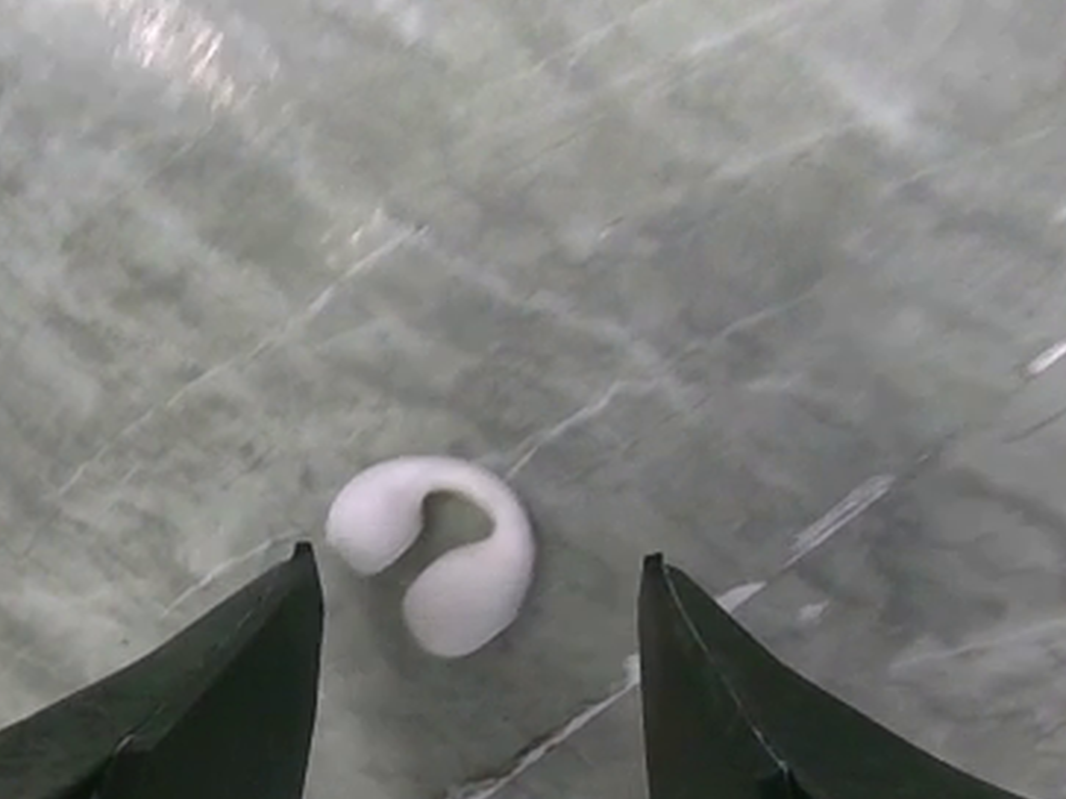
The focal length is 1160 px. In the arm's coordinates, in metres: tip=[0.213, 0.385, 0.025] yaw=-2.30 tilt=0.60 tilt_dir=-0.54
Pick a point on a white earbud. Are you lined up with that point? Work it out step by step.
White earbud: pixel (465, 600)
Where the gripper would land if it went straight down: (487, 559)
Offset right in the image ~ -0.003 m
Offset up in the image ~ -0.007 m
Image right, in the arm's axes = (cos(yaw), sin(yaw)) = (cos(-2.30), sin(-2.30)) = (-0.666, -0.746)
Image up, in the arm's axes = (-sin(yaw), cos(yaw)) = (0.746, -0.666)
Move = offset right * image right + offset up * image up = -0.003 * (-0.666, -0.746) + (-0.007) * (0.746, -0.666) = (-0.003, 0.007) m
Goal = tip + move = (0.213, 0.385) + (-0.003, 0.007) = (0.210, 0.392) m
Length of the move = sqrt((-0.003)**2 + 0.007**2) = 0.008 m
Lined up (within 0.02 m)? 0.008 < 0.02, so yes
